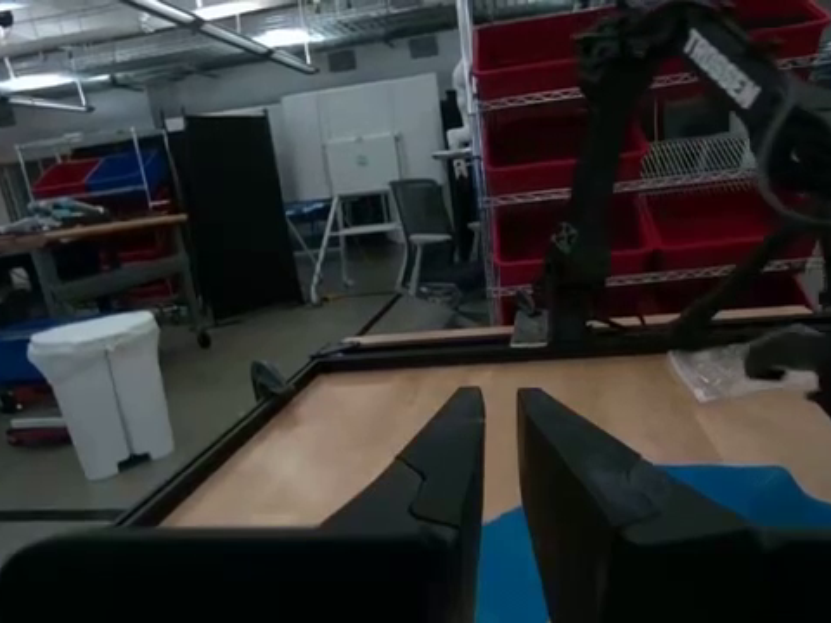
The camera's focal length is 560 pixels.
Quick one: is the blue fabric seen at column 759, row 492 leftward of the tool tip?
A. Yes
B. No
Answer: B
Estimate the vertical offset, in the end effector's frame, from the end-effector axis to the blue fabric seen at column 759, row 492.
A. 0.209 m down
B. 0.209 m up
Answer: A
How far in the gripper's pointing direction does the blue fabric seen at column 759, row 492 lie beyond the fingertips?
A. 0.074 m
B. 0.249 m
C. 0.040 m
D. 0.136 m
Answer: B
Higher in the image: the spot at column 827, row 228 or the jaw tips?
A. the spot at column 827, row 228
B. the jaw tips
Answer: A
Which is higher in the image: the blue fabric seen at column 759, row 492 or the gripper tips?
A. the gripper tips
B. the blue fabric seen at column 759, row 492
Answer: A
